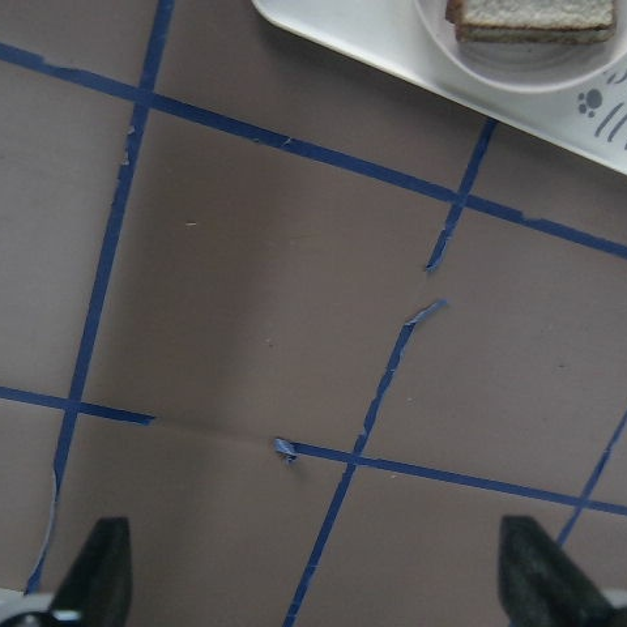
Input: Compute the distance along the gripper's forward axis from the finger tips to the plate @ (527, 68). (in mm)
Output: roughly 293 mm
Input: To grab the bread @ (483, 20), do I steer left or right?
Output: right
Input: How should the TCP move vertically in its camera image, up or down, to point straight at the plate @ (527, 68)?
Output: up
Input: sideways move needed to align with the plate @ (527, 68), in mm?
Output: 172 mm right
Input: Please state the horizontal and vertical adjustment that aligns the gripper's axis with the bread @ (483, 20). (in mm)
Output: 124 mm right / 216 mm up
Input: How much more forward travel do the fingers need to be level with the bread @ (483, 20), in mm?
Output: roughly 243 mm
